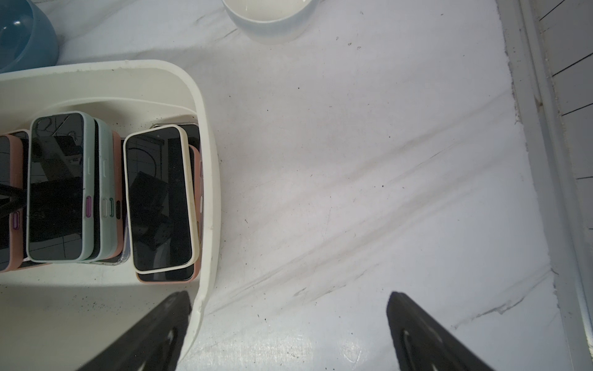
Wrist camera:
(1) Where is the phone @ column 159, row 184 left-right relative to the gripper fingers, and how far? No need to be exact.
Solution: It's 15 centimetres left.
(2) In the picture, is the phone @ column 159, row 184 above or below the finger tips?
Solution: In the picture, the phone @ column 159, row 184 is above the finger tips.
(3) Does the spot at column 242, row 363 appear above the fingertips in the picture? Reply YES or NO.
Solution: NO.
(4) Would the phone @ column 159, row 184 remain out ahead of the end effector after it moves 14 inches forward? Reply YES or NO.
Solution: NO
